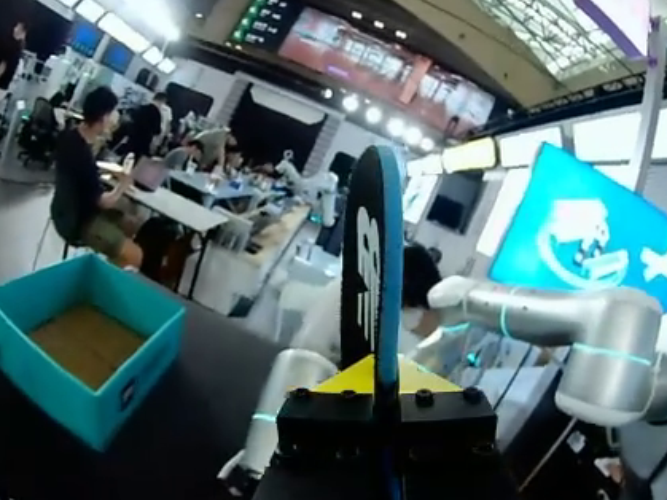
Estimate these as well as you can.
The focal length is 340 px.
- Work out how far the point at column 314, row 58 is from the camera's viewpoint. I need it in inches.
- 216.1 inches
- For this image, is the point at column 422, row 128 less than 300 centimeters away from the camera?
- No
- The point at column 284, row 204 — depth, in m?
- 4.027 meters
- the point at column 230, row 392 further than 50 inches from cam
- No
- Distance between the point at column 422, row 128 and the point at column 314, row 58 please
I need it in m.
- 2.463 meters
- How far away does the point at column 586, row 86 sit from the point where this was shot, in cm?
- 359.8 centimeters
